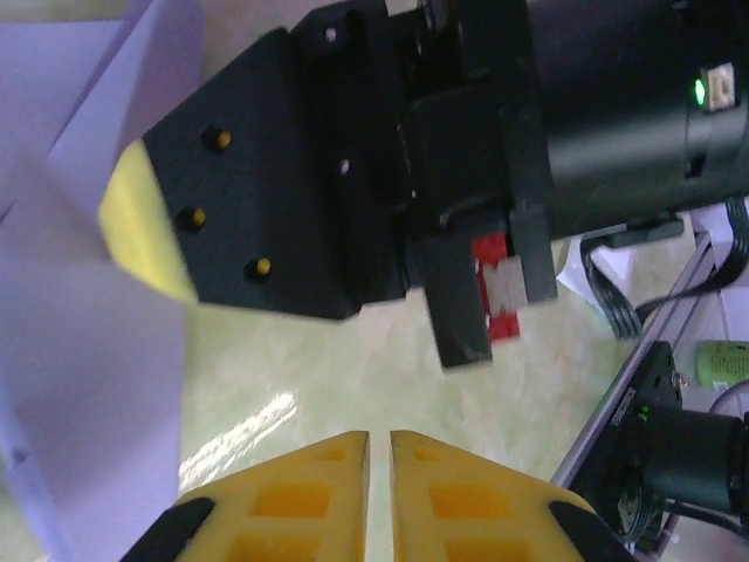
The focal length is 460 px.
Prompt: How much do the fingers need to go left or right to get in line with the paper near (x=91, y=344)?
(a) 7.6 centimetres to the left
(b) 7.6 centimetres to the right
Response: a

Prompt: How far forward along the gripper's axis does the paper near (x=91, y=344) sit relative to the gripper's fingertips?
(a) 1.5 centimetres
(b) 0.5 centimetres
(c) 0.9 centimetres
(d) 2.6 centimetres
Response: d

